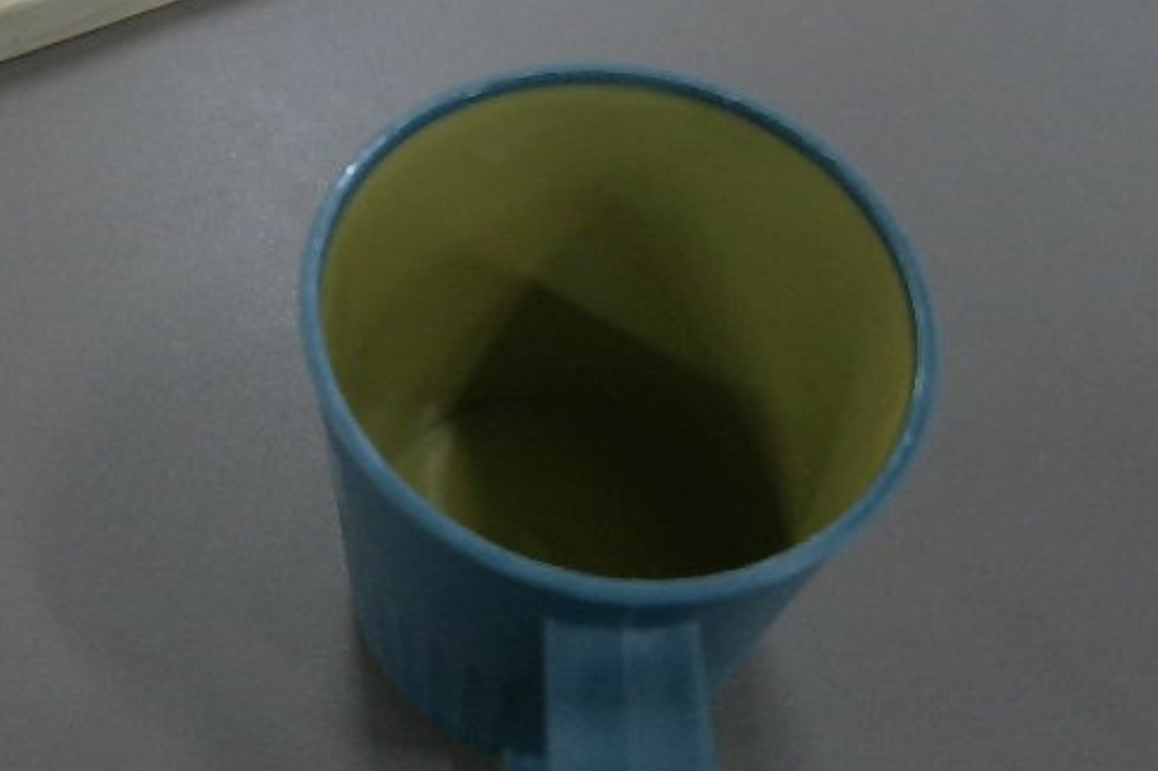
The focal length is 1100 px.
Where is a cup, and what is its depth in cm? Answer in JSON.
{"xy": [619, 319], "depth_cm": 20.5}
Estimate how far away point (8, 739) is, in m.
0.196
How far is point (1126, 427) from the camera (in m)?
0.242
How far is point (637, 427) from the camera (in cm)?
22.4
